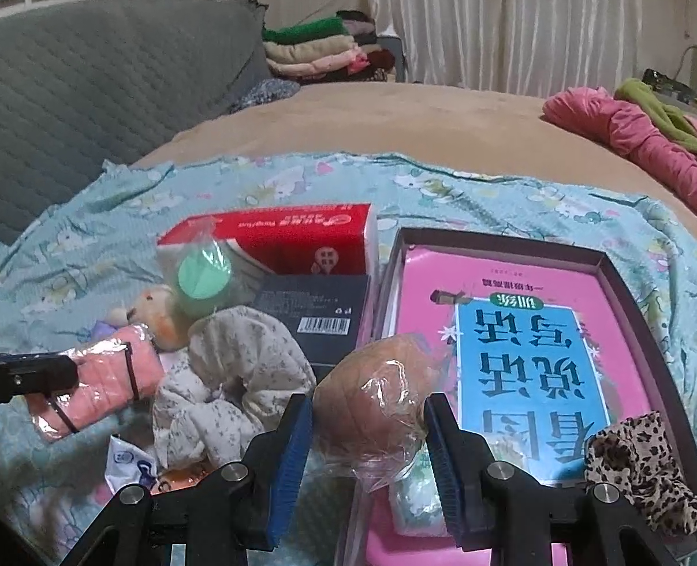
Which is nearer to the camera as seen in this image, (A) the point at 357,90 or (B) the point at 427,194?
(B) the point at 427,194

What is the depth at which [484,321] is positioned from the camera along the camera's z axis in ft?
0.901

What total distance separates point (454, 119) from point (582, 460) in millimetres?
925

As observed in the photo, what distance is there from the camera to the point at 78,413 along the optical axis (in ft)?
0.471

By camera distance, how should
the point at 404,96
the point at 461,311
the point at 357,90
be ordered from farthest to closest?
the point at 357,90
the point at 404,96
the point at 461,311

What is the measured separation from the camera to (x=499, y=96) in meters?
1.335

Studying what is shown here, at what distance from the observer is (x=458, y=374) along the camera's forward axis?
235 millimetres

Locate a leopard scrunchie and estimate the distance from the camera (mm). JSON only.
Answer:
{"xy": [643, 470], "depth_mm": 134}

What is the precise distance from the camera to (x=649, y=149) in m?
0.599

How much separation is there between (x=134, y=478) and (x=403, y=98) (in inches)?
51.92

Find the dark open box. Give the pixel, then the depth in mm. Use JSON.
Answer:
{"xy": [640, 334], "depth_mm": 224}

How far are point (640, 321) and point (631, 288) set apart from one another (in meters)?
0.098

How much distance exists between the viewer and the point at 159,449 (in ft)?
0.510

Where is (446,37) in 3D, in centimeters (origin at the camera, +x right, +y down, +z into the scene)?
(69.1, -186.4, 214.4)

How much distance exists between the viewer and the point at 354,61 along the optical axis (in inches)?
64.45

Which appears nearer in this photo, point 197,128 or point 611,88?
point 197,128

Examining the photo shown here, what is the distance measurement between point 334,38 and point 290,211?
180.2cm

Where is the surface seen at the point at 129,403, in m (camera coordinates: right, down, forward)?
(-0.131, 0.067, 0.173)

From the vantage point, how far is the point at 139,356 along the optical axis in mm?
182

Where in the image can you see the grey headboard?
(60, 89)
